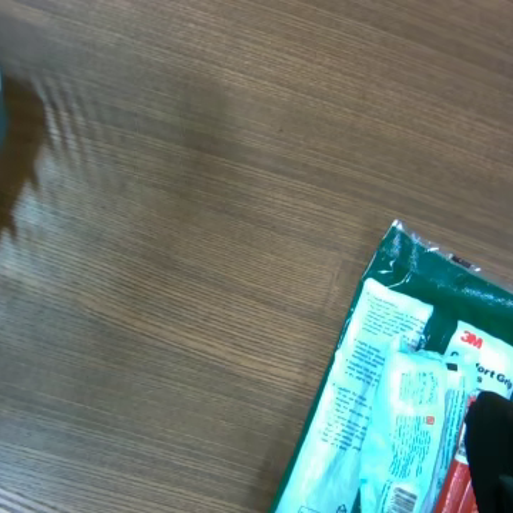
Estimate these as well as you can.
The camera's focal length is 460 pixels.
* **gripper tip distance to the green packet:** 27.0 centimeters
